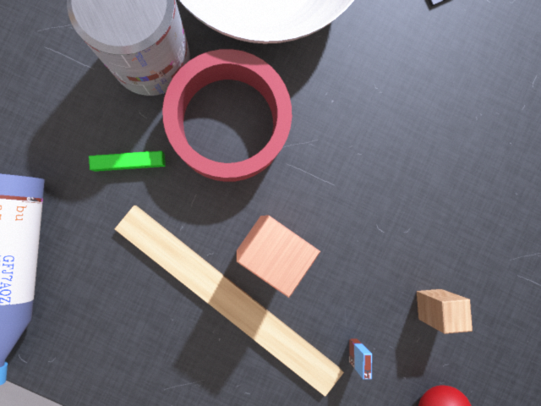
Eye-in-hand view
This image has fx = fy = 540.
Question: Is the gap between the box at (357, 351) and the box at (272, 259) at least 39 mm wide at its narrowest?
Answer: Yes

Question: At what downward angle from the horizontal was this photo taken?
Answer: 86 degrees

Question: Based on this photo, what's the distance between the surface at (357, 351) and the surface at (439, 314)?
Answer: 70 mm

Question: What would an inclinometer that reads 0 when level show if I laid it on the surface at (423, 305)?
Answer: 90 degrees

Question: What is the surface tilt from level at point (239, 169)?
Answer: 0 degrees

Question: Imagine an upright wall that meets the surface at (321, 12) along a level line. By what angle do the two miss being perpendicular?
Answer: 55 degrees

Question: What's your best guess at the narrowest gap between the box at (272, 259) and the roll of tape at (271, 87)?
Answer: 33 mm

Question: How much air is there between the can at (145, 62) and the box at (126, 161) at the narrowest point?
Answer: 48 mm

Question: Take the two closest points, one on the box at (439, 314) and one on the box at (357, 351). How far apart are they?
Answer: 56 mm

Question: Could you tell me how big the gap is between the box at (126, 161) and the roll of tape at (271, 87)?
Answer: 10 mm

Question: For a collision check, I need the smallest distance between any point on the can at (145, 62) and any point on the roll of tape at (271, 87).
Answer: 4 mm

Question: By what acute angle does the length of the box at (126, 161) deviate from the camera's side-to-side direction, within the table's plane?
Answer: 4 degrees

